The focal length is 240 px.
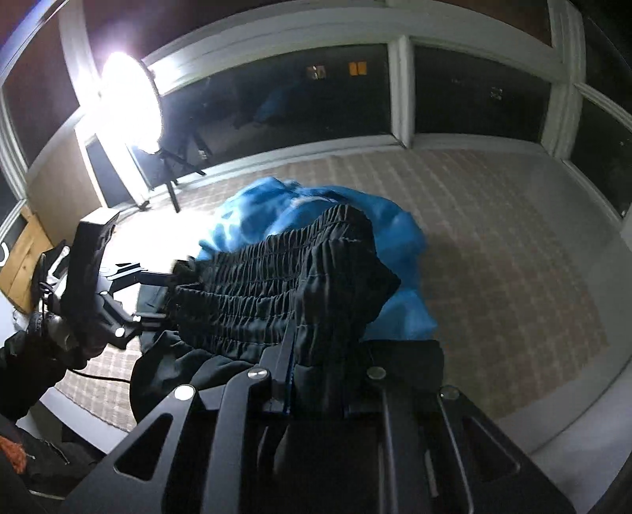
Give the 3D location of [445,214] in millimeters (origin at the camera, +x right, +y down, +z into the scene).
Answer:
(249, -94, 414)

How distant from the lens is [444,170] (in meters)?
0.506

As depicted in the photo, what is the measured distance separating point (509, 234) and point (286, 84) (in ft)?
1.993

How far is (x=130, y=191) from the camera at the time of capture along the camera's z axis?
0.630m

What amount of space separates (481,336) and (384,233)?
193 millimetres

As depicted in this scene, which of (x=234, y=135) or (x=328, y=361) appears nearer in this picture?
(x=328, y=361)

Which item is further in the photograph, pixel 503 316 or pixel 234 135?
pixel 234 135

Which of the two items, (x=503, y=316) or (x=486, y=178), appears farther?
(x=486, y=178)

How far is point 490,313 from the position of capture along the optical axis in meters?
0.275

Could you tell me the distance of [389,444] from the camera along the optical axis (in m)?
0.046

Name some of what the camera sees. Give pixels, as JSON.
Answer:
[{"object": "black trousers", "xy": [277, 289]}, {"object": "blue garment", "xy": [403, 277]}, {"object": "elastic waistband", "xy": [253, 301]}]

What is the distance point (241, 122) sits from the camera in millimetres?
561

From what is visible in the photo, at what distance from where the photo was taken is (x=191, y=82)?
0.435 metres

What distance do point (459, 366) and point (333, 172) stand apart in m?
0.482

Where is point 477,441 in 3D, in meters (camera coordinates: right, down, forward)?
(0.046, 0.050, 0.043)

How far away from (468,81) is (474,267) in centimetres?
55.6

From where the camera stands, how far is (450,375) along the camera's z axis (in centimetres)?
23.8

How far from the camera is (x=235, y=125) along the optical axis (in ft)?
1.858
